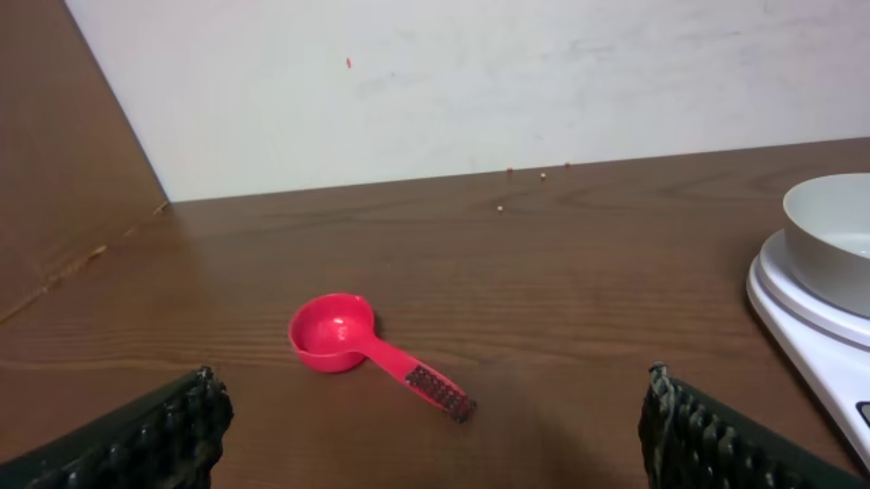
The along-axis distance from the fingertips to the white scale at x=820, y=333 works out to 145 millimeters.
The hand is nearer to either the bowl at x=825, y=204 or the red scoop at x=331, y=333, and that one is the red scoop.
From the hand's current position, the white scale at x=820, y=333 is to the right.
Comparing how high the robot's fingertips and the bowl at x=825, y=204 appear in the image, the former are lower.
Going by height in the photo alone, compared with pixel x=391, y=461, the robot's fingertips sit higher.
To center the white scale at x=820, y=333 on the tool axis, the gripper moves 233 millimeters to the right and 93 millimeters down.
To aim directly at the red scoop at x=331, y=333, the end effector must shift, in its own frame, down.
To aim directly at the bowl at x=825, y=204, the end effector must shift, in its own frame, down.
